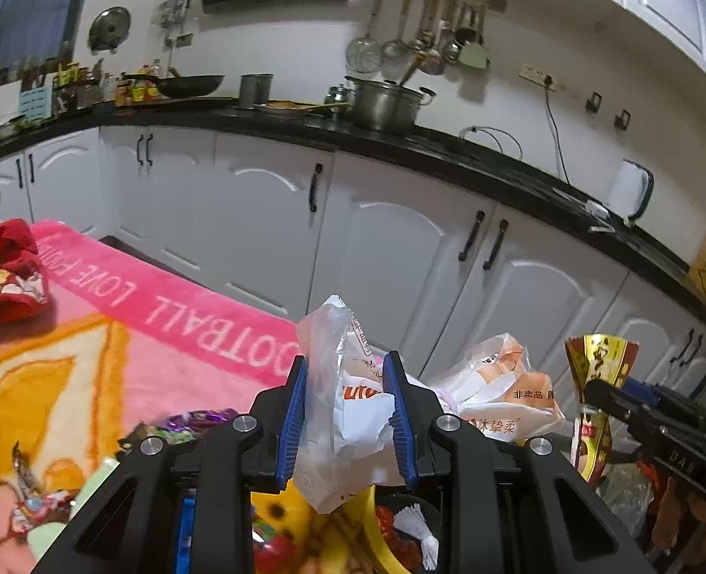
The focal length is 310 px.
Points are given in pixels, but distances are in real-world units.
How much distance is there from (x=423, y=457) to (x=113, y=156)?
1544 millimetres

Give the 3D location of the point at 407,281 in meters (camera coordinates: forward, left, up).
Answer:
(0.776, -0.139, 0.014)

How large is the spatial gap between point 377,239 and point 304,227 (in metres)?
0.203

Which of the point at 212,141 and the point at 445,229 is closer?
the point at 445,229

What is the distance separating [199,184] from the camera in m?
0.878

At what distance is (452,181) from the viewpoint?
0.611m

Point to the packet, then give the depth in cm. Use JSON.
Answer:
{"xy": [600, 360], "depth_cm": 15.5}

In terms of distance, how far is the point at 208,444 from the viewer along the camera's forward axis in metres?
0.064

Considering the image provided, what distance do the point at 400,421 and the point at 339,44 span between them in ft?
4.506

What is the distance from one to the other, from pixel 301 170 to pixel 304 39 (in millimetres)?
824

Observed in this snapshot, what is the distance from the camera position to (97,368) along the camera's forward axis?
0.753ft

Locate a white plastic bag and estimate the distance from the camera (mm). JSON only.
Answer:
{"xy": [494, 400], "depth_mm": 135}

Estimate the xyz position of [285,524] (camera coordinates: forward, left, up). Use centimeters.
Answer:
(17.4, 4.8, -17.4)

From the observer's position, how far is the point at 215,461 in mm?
59

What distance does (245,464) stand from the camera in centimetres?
6.3

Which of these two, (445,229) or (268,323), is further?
(445,229)

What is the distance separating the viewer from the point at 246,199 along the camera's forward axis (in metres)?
0.840

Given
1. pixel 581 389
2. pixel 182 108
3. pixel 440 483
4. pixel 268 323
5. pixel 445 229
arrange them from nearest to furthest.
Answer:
1. pixel 440 483
2. pixel 581 389
3. pixel 268 323
4. pixel 445 229
5. pixel 182 108

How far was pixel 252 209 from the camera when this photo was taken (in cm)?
84.6
